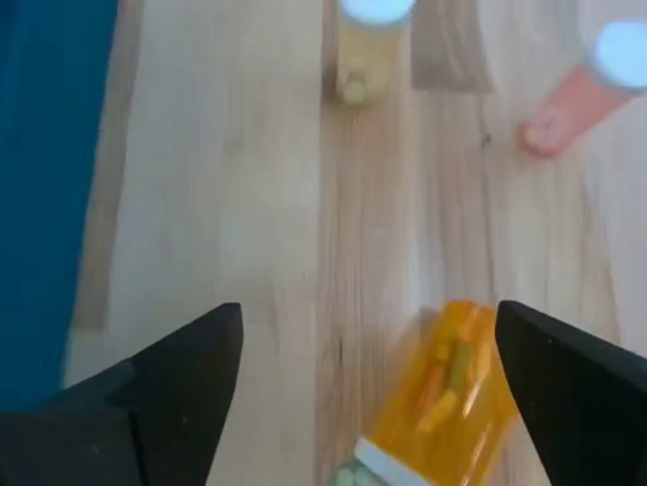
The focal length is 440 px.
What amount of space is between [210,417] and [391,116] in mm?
165

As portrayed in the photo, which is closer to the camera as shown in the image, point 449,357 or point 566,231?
point 449,357

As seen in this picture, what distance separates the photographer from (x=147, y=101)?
206mm

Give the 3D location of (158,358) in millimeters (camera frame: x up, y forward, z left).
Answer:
(-19, 73, 28)

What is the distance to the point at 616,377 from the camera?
66mm

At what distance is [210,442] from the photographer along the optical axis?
0.276 ft

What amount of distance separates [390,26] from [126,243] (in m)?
0.140

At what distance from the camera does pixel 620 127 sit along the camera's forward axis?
0.210 meters

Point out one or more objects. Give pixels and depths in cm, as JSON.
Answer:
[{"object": "small amber medicine bottle", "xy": [450, 389], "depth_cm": 15.6}]

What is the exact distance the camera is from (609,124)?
0.690 ft

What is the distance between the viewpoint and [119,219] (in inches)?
7.61

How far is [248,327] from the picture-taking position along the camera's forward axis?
185mm

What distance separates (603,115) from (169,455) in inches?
7.31

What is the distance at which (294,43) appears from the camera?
215 millimetres

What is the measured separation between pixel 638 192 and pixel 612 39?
0.088 metres

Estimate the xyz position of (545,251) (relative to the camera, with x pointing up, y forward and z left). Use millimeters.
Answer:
(-4, 196, -100)

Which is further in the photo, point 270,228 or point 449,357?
point 270,228

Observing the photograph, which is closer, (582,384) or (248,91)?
(582,384)
